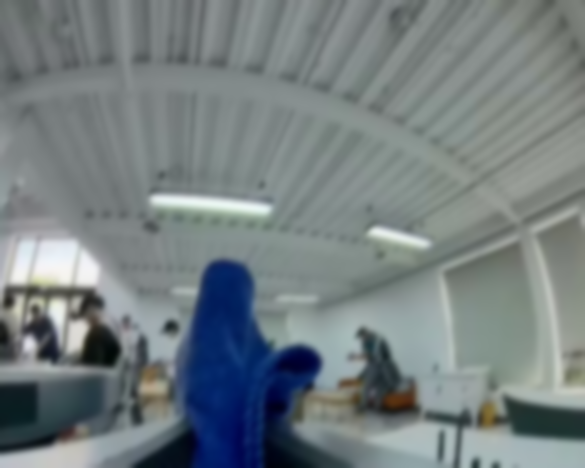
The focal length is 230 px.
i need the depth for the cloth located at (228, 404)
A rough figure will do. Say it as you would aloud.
Seven centimetres
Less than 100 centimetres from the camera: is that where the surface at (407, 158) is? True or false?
False
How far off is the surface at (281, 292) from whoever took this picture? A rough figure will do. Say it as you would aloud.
Five hundred twenty-three centimetres
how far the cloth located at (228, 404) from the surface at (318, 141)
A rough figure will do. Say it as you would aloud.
Two hundred thirty-four centimetres
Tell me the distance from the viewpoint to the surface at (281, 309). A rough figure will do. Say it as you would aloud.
Five hundred seventy-four centimetres
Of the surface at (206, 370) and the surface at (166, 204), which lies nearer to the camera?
The surface at (206, 370)
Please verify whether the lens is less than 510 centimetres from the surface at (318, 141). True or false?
True
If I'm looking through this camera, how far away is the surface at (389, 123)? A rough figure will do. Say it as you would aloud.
Two hundred centimetres
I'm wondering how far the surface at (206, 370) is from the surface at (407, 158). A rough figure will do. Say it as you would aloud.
Two hundred seventy-nine centimetres
